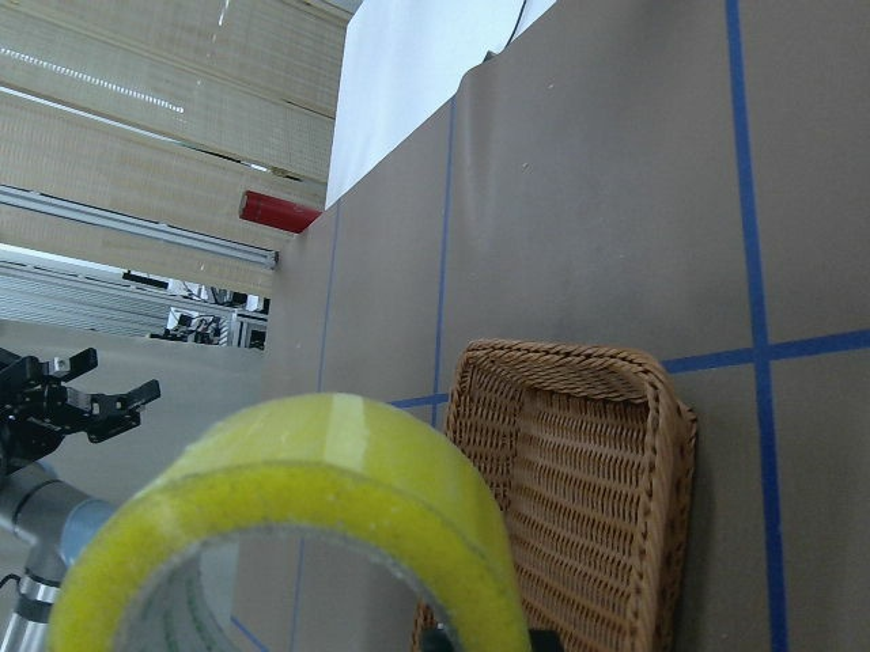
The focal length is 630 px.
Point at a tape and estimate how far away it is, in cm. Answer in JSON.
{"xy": [345, 467], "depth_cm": 10.7}
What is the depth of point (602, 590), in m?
0.444
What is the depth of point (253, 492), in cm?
10.4
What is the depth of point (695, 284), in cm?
43.8
